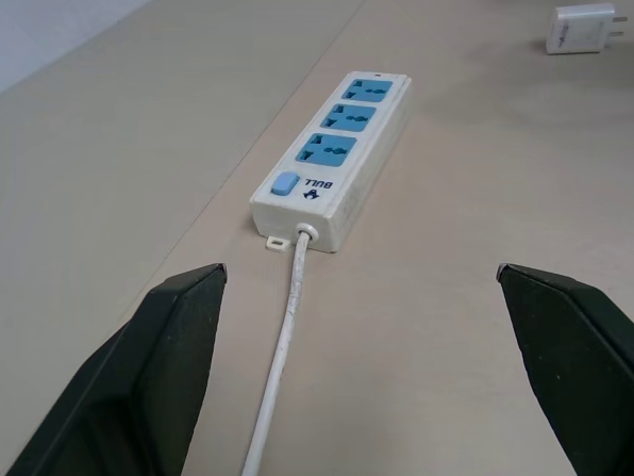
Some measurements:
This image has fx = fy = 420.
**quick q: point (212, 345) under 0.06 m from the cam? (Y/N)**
N

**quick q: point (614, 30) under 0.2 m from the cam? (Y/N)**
N

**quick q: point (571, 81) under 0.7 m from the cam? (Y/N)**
Y

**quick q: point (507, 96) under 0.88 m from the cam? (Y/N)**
Y

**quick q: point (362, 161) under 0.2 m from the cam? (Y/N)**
N

